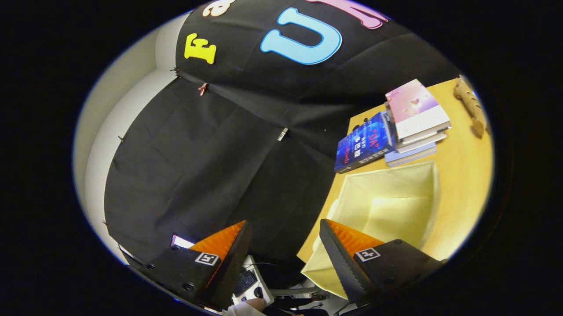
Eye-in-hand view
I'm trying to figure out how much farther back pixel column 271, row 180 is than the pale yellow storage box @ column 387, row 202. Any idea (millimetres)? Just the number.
603

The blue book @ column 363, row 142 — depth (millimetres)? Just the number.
459

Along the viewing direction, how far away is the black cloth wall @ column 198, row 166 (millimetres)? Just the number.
768

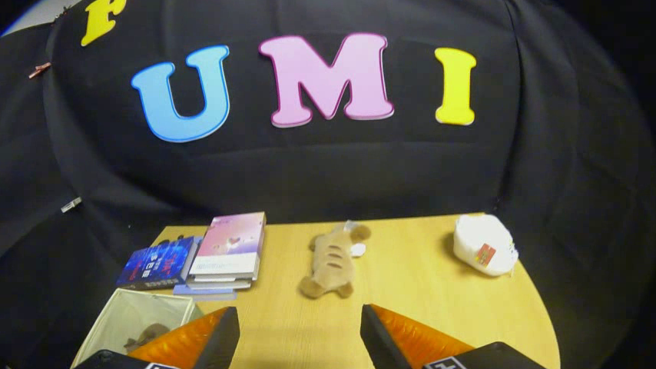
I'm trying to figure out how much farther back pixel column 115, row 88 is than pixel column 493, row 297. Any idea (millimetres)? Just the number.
168

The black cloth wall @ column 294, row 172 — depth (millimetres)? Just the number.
761

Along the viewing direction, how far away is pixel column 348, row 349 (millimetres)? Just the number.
366

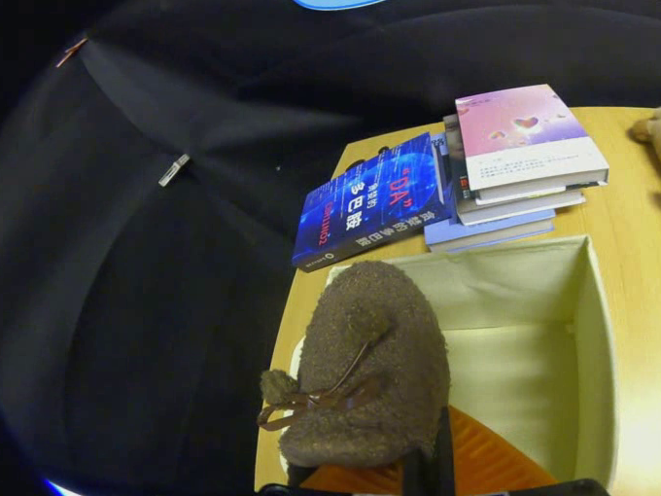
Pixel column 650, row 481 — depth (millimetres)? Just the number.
95

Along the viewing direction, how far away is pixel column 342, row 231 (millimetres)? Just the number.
470

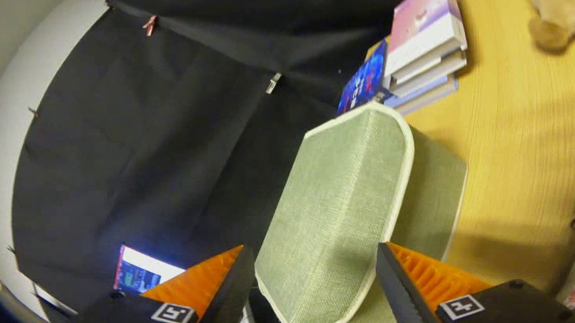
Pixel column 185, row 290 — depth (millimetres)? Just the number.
93

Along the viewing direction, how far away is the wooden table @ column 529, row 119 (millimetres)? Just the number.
198

